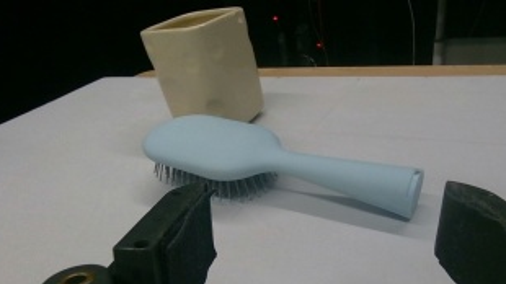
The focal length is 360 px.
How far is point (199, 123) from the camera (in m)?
0.283
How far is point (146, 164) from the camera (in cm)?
34.3
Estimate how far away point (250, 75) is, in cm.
36.0
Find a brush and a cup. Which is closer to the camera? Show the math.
Brush: pixel (219, 150), depth ≈ 25.1 cm
Cup: pixel (199, 51), depth ≈ 30.7 cm
Depths: 25.1 < 30.7
Answer: brush
